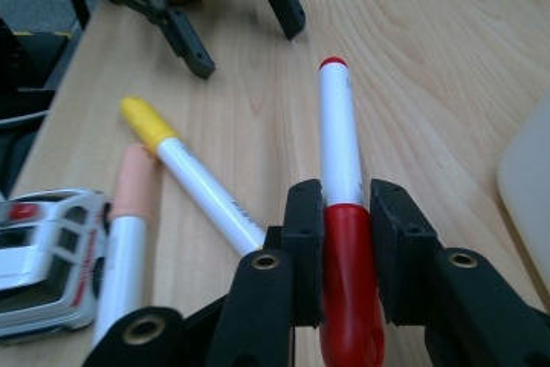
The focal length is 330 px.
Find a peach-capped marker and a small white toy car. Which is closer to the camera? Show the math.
Peach-capped marker: pixel (130, 216), depth ≈ 14.7 cm
Small white toy car: pixel (51, 227), depth ≈ 11.8 cm
Compare the depths: 11.8 < 14.7
Closer: small white toy car
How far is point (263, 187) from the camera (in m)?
0.18
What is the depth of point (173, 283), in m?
0.15
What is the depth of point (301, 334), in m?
0.14
